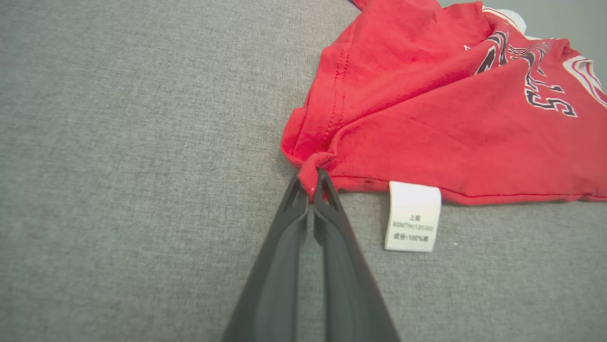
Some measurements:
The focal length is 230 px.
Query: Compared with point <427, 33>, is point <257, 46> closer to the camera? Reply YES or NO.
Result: YES
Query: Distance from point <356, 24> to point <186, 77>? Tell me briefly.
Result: Around 12.9 centimeters.
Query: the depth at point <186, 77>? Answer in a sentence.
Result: It's roughly 12.6 centimeters from the lens.
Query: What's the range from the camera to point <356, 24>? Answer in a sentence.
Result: The camera is 17.5 centimeters from point <356, 24>.
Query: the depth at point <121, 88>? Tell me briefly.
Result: 11.4 centimeters from the camera.
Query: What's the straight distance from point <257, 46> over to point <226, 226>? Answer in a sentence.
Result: I get 11.8 centimeters.
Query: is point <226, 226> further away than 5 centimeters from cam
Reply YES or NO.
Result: YES
